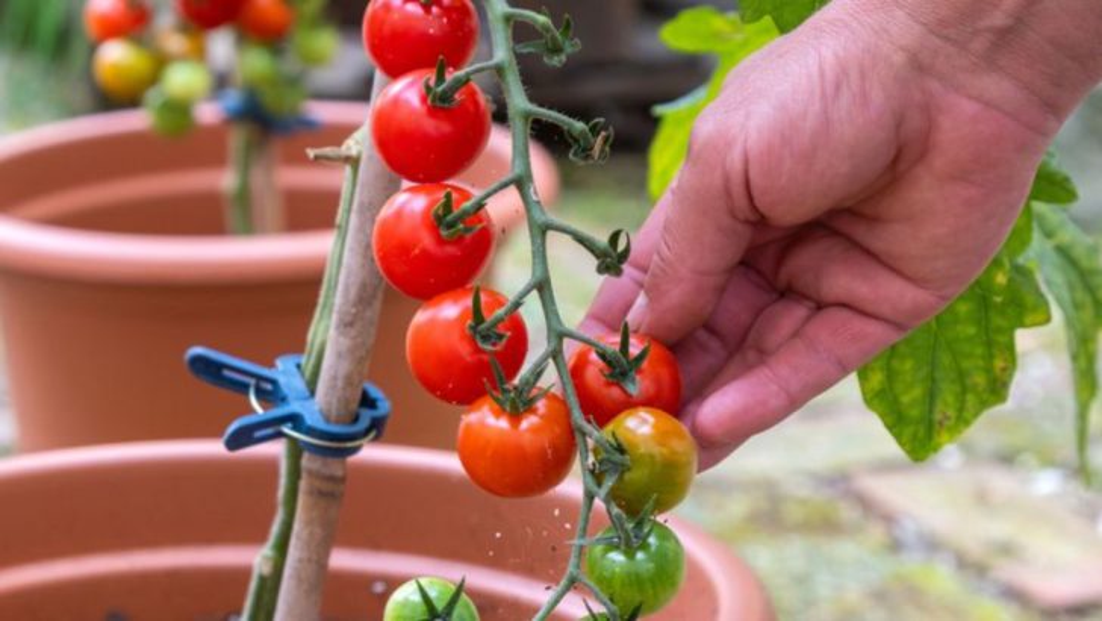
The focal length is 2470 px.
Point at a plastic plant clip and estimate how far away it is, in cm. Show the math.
Location: (288, 405)
Edges: (188, 367), (379, 436)
Apparent span = √((379 − 188)² + (436 − 367)²) = 203 px
Physical span ≈ 5.8 cm
Depth = focal length × physical span / apparent span = 2470 × 5.8 / 203 = 70.6 cm
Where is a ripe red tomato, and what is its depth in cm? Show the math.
Location: (459, 347)
Edges: (406, 358), (527, 332)
Apparent span = √((527 − 406)² + (358 − 332)²) = 124 px
Physical span ≈ 3.0 cm
Depth = focal length × physical span / apparent span = 2470 × 3.0 / 124 = 59.8 cm
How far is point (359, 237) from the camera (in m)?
0.673
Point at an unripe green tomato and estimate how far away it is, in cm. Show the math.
Location: (639, 571)
Edges: (589, 577), (683, 565)
Apparent span = √((683 − 589)² + (577 − 565)²) = 95 px
Physical span ≈ 2.2 cm
Depth = focal length × physical span / apparent span = 2470 × 2.2 / 95 = 57.2 cm
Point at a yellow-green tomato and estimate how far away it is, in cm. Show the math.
Location: (653, 459)
Edges: (648, 408), (657, 512)
Apparent span = √((657 − 648)² + (512 − 408)²) = 104 px
Physical span ≈ 2.4 cm
Depth = focal length × physical span / apparent span = 2470 × 2.4 / 104 = 57.0 cm
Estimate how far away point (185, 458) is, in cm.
80.9
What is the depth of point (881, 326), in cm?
70.3
